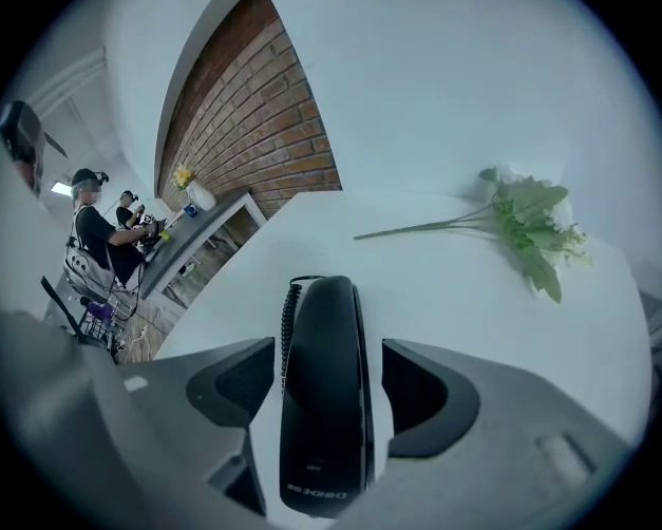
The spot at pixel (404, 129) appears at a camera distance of 7 inches.
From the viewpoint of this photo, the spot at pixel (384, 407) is 4 inches away.
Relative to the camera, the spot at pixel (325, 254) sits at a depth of 9 inches.
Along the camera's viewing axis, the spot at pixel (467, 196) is 8 inches out.
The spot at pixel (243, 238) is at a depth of 60 inches.
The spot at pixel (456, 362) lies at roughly 2 inches from the camera.
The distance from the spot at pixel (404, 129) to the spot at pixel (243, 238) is 67 inches.
